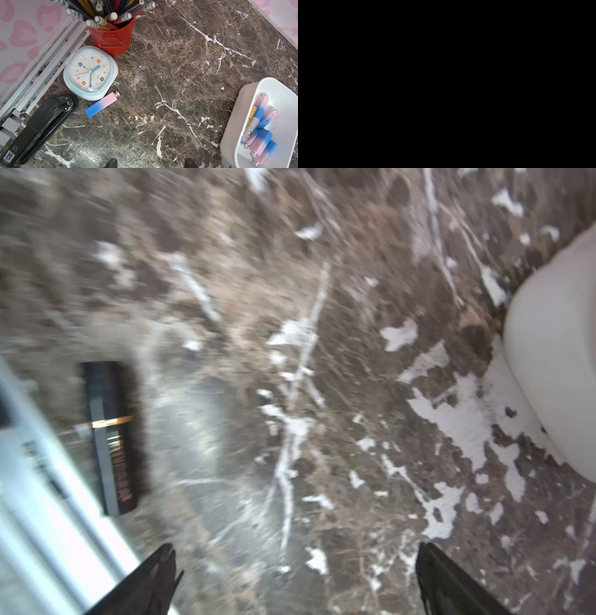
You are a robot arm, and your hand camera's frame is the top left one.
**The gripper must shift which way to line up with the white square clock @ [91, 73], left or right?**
Left.

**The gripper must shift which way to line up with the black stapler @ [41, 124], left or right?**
Left.

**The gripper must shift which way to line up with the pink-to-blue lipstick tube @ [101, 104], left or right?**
Left.

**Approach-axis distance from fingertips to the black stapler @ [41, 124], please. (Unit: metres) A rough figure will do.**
0.11 m.

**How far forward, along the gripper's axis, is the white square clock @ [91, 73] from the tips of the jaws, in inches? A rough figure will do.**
7 in.

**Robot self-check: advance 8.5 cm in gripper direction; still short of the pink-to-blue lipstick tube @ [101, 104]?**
Yes.

